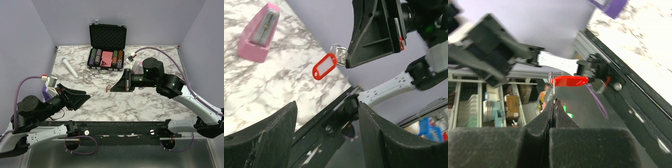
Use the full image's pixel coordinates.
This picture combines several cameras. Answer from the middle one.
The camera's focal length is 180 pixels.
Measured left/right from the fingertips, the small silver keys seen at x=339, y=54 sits 0.012 meters to the right.
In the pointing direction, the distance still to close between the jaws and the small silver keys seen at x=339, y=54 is 0.098 meters.
